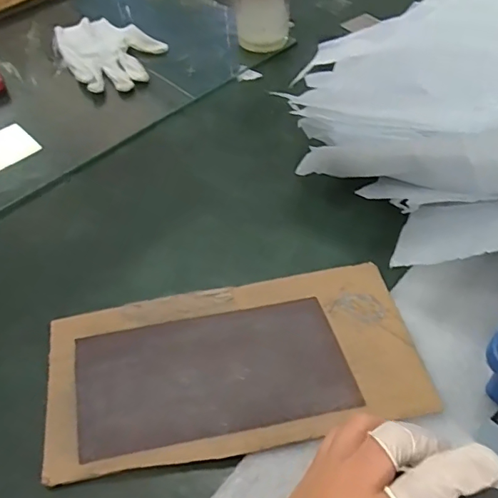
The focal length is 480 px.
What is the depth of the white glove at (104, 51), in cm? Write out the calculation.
Endpoints: (54, 49), (168, 49)
True size: about 15.5 cm
Size in the image = 168 - 54 = 114 px
Depth = focal length * true size / size in the image = 480 * 15.5 / 114 = 65.3 cm
